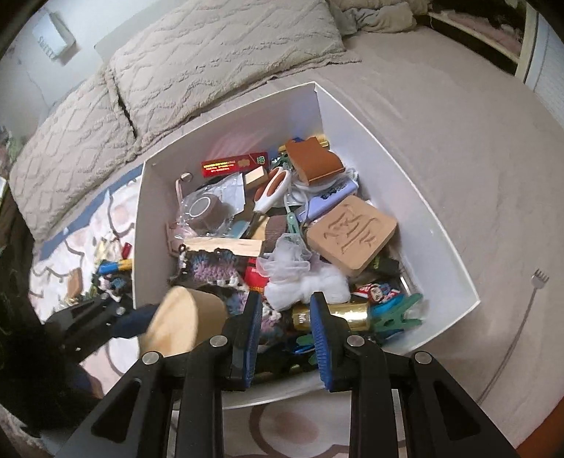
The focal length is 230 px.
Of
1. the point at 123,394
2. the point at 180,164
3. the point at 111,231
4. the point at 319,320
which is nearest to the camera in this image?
the point at 123,394

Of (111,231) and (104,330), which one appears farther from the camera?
(111,231)

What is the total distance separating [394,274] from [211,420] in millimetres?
190

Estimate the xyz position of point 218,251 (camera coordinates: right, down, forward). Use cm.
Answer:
(-5.6, 1.9, 19.5)

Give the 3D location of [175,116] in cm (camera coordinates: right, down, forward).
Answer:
(-28.4, -30.3, 50.4)

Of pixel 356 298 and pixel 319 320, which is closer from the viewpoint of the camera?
pixel 319 320

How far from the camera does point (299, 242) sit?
0.644 ft

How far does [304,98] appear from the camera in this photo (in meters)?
0.271

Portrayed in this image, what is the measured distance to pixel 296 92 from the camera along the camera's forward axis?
26.1cm

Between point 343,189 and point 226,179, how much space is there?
141mm

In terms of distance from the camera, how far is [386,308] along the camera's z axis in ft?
0.559

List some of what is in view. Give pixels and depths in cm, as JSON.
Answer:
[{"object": "box", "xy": [383, 175], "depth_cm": 19.5}, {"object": "board", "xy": [179, 327], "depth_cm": 10.4}, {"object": "bagged tape roll", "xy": [206, 210], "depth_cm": 23.4}, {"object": "patterned mat", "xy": [112, 215], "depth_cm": 38.0}, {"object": "carved wooden block", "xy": [353, 234], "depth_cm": 20.1}]

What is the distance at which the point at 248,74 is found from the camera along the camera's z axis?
47.5 centimetres

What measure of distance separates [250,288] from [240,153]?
206 mm

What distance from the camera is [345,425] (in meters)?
0.160

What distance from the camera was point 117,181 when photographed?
1.436ft

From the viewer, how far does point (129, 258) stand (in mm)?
335

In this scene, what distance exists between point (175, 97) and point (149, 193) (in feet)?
1.285
